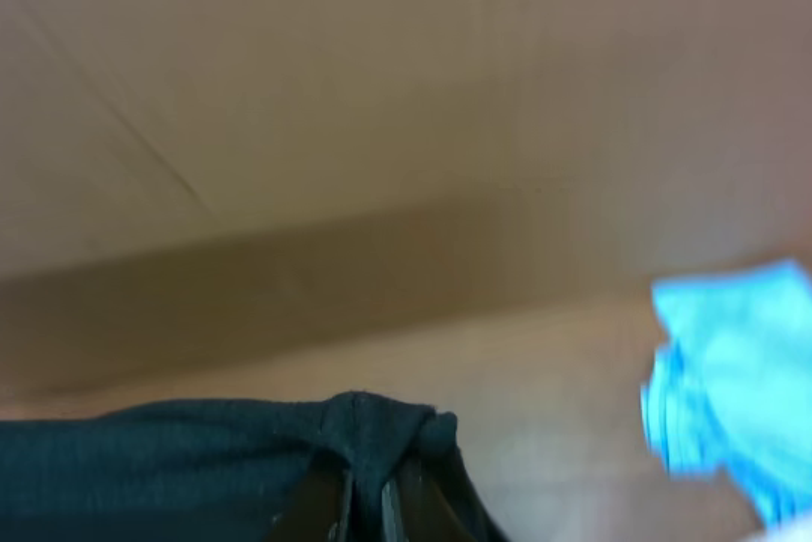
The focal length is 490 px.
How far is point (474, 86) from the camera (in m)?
0.27
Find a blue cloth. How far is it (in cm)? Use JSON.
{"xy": [746, 393], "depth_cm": 38.3}
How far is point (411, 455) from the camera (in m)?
0.08
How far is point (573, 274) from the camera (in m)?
0.46
